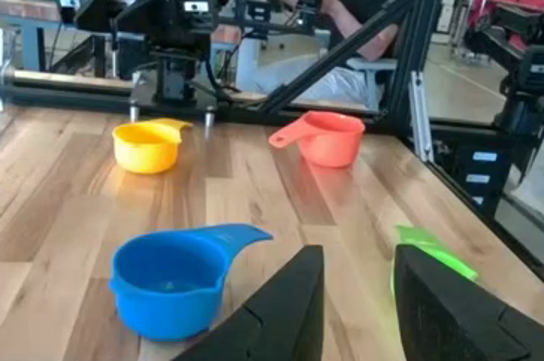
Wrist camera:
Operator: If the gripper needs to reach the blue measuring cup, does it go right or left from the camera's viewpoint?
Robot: Left.
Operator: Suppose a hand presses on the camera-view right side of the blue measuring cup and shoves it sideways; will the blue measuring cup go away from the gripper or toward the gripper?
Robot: Away from the gripper.
